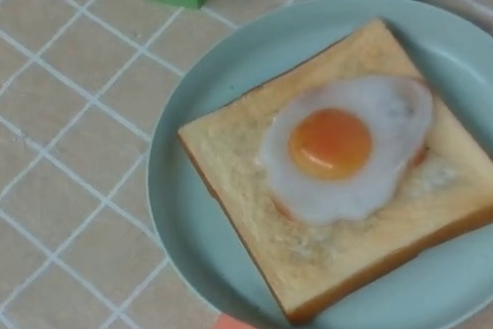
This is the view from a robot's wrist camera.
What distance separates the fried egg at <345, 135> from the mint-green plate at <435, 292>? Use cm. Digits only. 8.1
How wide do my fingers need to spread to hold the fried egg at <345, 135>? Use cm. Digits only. 7.4
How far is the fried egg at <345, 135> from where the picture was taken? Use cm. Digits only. 42.3
